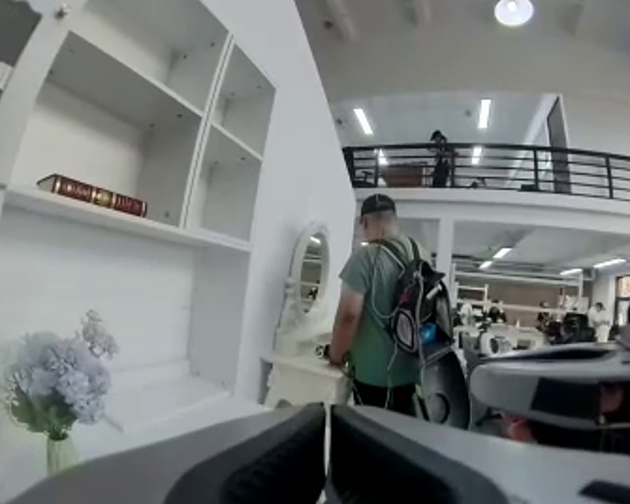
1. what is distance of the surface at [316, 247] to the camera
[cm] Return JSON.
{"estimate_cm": 211.2}
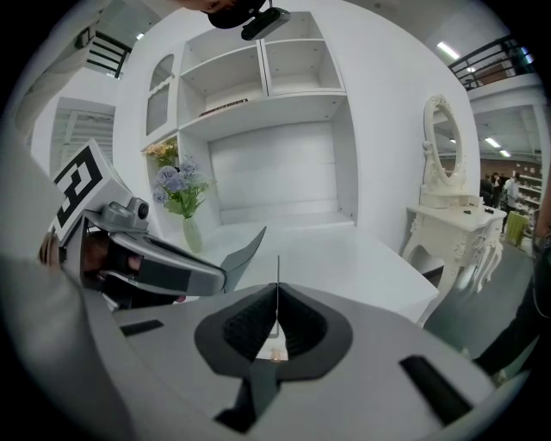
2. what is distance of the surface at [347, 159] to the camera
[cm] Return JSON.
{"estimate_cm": 48.9}
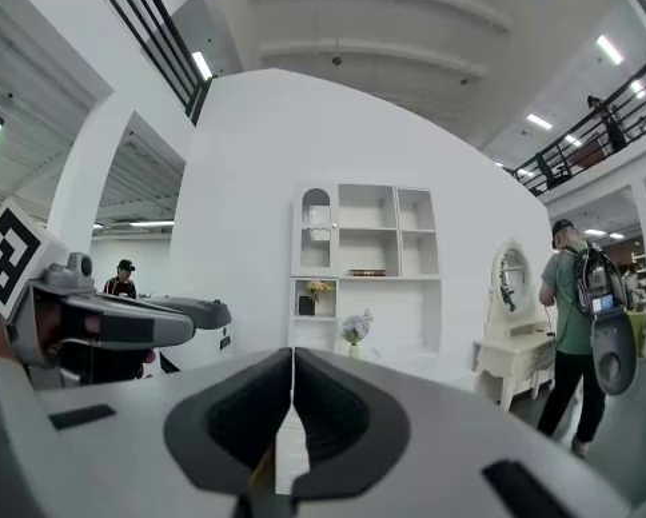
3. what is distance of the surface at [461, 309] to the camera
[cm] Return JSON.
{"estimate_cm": 154.9}
